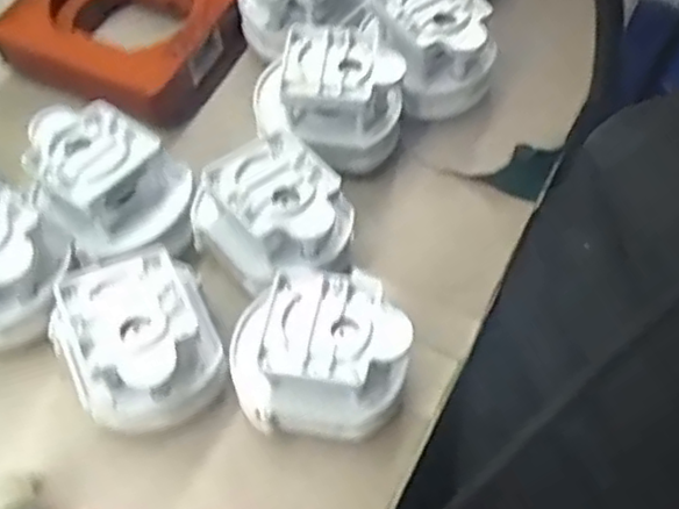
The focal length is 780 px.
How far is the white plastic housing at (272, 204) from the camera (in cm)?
34.3
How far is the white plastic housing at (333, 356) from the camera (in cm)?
31.7
